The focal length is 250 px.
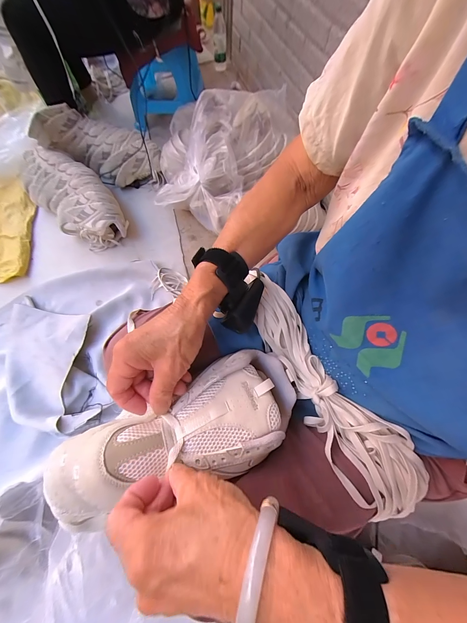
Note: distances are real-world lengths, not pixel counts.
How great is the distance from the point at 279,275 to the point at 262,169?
555 millimetres

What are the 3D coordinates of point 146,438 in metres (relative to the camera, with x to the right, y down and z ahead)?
(-0.081, 0.118, 0.230)

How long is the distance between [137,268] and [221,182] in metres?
0.391

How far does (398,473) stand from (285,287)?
246mm

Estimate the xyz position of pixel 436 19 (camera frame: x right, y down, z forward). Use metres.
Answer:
(0.121, -0.174, 0.147)

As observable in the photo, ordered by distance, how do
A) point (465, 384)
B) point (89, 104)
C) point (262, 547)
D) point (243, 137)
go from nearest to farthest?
point (262, 547) → point (465, 384) → point (243, 137) → point (89, 104)

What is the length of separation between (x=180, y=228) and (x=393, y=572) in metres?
0.976

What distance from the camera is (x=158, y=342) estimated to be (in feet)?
0.726

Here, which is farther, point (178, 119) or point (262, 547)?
point (178, 119)

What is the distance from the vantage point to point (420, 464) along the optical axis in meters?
0.274

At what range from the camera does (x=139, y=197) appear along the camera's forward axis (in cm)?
100.8

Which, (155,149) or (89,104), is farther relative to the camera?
(89,104)

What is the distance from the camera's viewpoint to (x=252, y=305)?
0.980ft

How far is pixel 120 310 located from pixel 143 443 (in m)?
0.626

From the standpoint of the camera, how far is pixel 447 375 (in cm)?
20.5

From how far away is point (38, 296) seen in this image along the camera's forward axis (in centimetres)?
82.2

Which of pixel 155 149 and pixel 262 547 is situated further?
pixel 155 149

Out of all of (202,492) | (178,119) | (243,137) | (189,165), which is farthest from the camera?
(178,119)

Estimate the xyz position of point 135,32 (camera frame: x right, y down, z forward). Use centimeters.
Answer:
(-32.9, -93.9, 83.3)

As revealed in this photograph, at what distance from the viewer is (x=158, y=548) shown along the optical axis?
5.60 inches

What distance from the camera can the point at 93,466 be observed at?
21.2 centimetres

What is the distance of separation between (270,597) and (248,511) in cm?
3.6

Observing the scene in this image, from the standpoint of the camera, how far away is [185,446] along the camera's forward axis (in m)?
0.234
